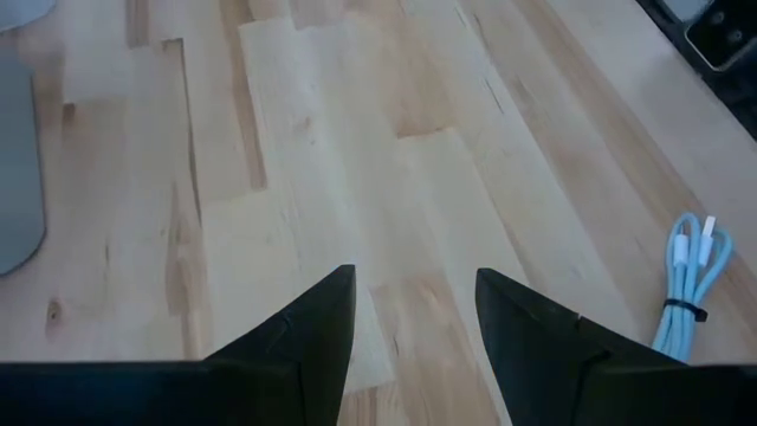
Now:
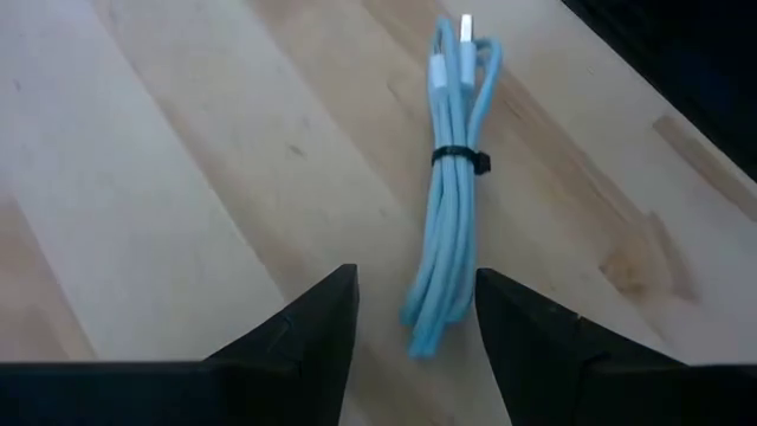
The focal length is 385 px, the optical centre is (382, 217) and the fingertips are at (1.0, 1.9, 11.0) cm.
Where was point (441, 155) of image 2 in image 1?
[673, 304]
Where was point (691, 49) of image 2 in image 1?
out of view
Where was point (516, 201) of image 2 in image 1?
[724, 347]
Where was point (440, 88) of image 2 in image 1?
[680, 261]
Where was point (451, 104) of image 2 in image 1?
[686, 274]
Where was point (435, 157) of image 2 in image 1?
[668, 303]
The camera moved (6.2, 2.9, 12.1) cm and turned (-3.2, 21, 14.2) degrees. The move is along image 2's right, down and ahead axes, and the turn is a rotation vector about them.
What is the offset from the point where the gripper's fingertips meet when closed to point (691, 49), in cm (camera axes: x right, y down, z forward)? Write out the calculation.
Same point in image 1: out of view, so can't triangulate
Depth ≈ 18.9 cm
Right of the camera ≈ 15.4 cm
Down from the camera ≈ -8.4 cm
Offset = (right, down, depth) - fingertips = (15.4, -8.4, 18.9) - (1.0, 1.9, 11.0) = (14.4, -10.3, 7.9) cm
Between the fingers? no
